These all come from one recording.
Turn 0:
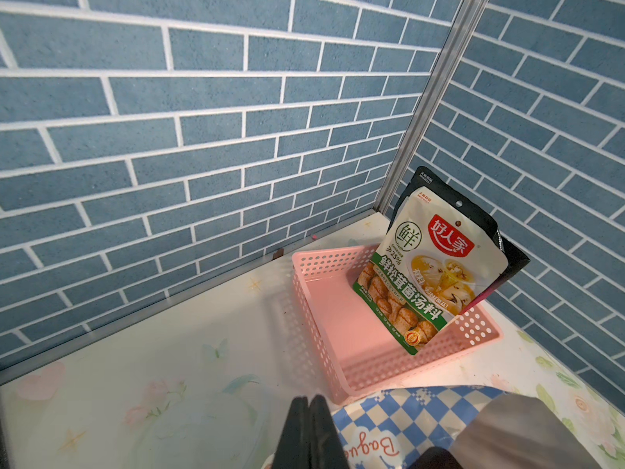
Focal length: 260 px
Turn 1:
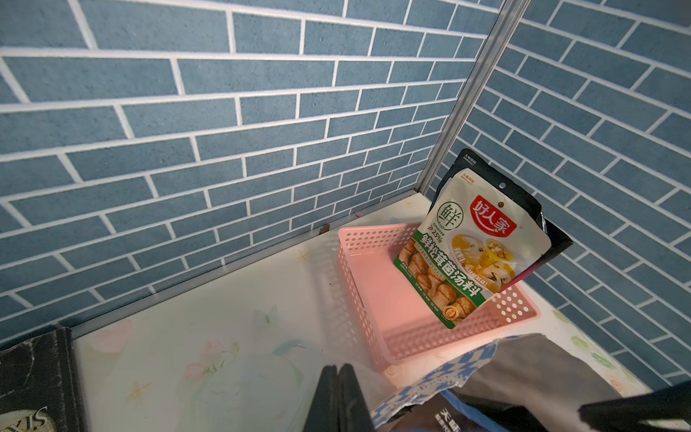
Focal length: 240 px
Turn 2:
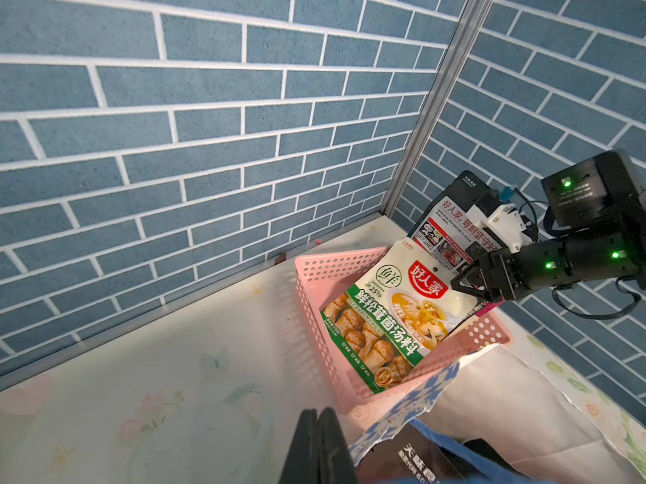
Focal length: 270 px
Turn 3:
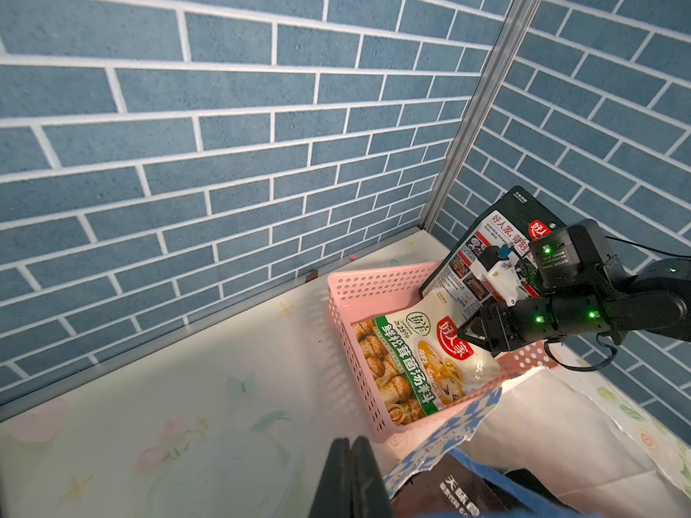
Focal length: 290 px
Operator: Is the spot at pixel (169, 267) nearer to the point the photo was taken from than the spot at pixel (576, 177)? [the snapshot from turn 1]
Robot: Yes
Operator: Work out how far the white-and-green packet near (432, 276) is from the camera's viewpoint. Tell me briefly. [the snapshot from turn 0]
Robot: Its depth is about 0.433 metres.
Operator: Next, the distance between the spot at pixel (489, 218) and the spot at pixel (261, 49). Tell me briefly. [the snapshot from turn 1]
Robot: It's about 0.395 metres.
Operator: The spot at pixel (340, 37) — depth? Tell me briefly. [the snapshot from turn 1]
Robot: Depth: 0.331 metres.
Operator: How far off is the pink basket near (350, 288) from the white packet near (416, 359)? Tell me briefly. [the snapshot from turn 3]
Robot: Just about 0.163 metres.
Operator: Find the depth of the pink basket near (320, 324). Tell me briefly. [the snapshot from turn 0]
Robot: It's 0.403 metres away.
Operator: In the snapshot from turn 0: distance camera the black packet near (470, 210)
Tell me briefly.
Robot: Roughly 0.389 metres from the viewpoint.
